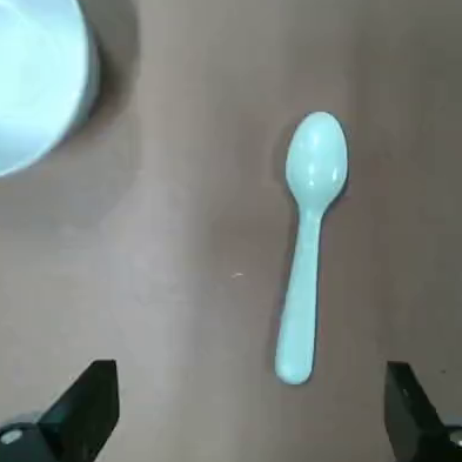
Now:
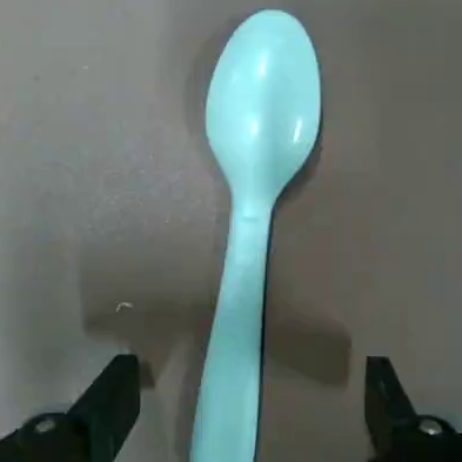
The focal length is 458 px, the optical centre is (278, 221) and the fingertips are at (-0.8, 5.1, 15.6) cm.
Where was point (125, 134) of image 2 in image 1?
[239, 179]
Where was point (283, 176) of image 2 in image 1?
[328, 199]
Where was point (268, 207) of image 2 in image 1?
[319, 217]
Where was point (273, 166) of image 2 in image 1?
[322, 192]
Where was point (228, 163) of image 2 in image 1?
[297, 192]
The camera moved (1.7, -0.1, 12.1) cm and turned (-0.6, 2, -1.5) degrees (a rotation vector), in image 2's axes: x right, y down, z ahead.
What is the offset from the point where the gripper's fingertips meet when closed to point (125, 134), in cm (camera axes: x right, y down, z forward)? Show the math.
In image 1: (239, 179)
Lens distortion: small
Without the rotation = (239, 179) rotated by (0.6, -2, 1.5) degrees = (224, 173)
Parallax in x = 224 - 125 = 99 px
Pixels from centre = 224 - 278 = -54 px
Depth = (focal length * move right - pixels from centre * move ahead) / parallax = (458 * 1.7 - (-54) * 12.1) / 99 = (778.6 - (-653.4)) / 99 = 1432 / 99 = 14.5 cm
Right of the camera = (x - centre x) * depth / focal length = (125 - 278) * 14.5 / 458 = -4.8 cm
Down from the camera = (y - centre y) * depth / focal length = (134 - 221) * 14.5 / 458 = -2.8 cm
From the fingertips = (right, down, depth) - fingertips = (-4.8, -2.8, 14.5) - (-0.8, 5.1, 15.6) = (-4.0, -7.9, -1.1) cm
Between the fingers? no
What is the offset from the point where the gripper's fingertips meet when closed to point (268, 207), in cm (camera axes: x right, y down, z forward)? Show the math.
In image 1: (319, 217)
Lens distortion: small
Without the rotation = (319, 217) rotated by (0.6, -2, 1.5) degrees = (303, 213)
Parallax in x = 303 - 268 = 35 px
Pixels from centre = 303 - 278 = 25 px
Depth = (focal length * move right - pixels from centre * move ahead) / parallax = (458 * 1.7 - 25 * 12.1) / 35 = (778.6 - 302.5) / 35 = 476.1 / 35 = 13.6 cm
Right of the camera = (x - centre x) * depth / focal length = (268 - 278) * 13.6 / 458 = -0.3 cm
Down from the camera = (y - centre y) * depth / focal length = (207 - 221) * 13.6 / 458 = -0.4 cm
From the fingertips = (right, down, depth) - fingertips = (-0.3, -0.4, 13.6) - (-0.8, 5.1, 15.6) = (0.5, -5.5, -2.0) cm
Between the fingers? no
